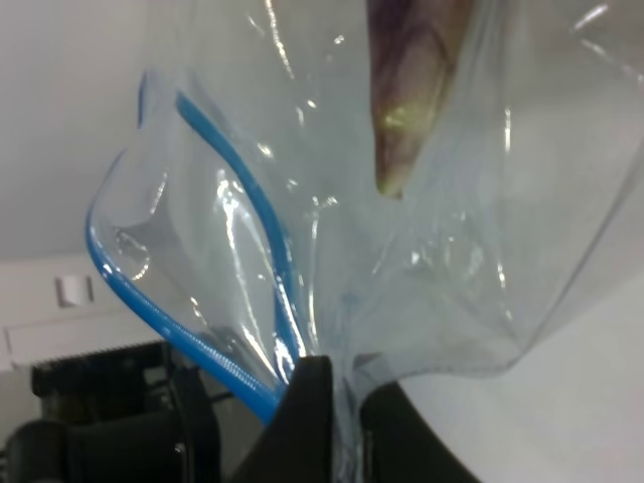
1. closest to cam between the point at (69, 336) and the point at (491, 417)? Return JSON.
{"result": "point at (491, 417)"}
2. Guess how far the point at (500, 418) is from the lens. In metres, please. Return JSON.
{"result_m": 0.232}
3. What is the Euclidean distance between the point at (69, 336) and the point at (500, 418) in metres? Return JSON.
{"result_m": 1.205}
